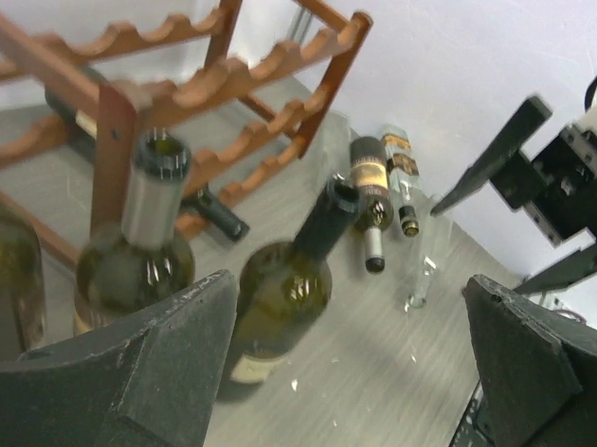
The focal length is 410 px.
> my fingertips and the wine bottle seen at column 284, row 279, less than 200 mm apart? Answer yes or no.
Yes.
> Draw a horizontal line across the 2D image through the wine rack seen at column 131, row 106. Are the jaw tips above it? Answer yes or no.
No.
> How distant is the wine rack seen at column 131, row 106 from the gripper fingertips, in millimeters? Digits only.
197
